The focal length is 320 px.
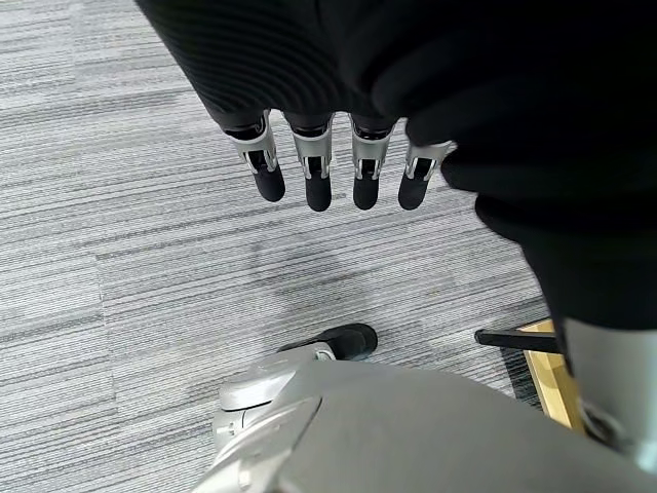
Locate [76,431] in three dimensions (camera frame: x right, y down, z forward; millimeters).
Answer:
(-381, 245, 471)

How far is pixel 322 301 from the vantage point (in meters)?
0.554

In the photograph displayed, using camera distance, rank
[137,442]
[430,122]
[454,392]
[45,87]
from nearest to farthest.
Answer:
[430,122] < [454,392] < [137,442] < [45,87]

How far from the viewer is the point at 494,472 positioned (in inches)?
2.93

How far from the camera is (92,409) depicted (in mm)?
480

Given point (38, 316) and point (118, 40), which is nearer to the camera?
point (38, 316)

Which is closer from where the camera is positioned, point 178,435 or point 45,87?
point 178,435

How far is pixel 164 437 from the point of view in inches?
19.14

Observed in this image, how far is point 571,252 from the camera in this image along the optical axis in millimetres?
56

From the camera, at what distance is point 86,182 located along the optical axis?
539 mm

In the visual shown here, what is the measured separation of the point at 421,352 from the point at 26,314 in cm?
63.0

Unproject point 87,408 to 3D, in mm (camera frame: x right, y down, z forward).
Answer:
(-369, 213, 479)

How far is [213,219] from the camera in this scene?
0.556m

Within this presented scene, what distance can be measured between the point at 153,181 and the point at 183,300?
21.4cm

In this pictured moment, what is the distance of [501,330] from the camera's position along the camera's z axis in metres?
0.584

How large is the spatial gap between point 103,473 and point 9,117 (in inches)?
23.75

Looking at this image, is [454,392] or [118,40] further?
[118,40]

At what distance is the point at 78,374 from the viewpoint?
0.485m

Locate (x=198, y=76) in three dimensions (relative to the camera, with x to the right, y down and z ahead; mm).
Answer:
(-34, -46, 79)

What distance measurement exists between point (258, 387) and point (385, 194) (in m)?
0.446

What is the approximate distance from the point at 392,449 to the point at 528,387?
60.1 centimetres

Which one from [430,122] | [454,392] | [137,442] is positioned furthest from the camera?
[137,442]

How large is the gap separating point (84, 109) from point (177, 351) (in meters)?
0.454
